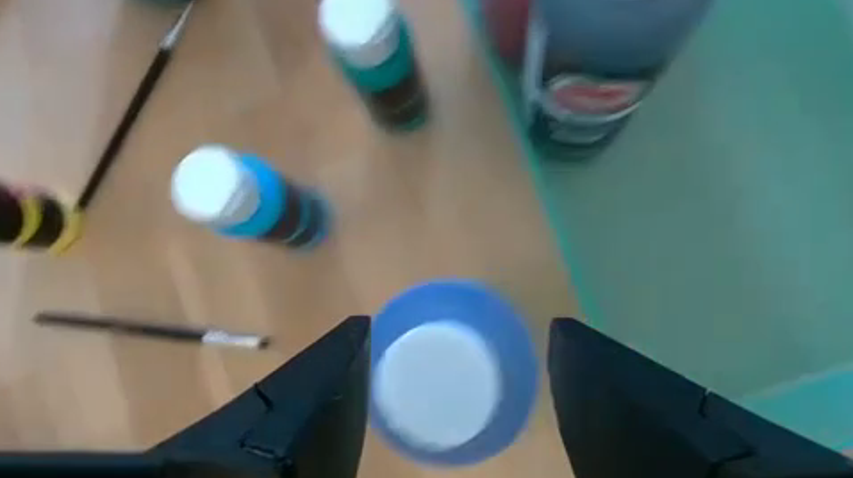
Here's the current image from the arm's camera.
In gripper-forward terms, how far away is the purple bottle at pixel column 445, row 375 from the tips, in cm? roughly 1.3 cm
